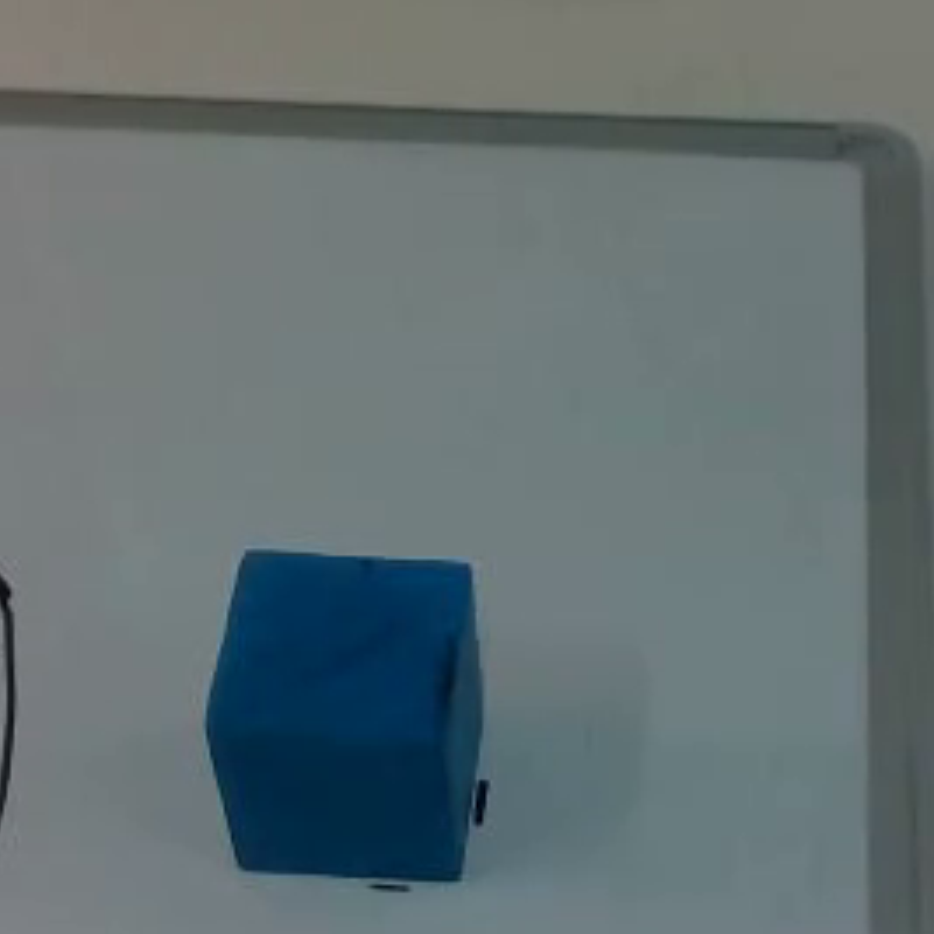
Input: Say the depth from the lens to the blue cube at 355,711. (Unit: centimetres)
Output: 42.7 centimetres.
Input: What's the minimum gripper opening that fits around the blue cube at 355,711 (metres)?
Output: 0.058 metres.
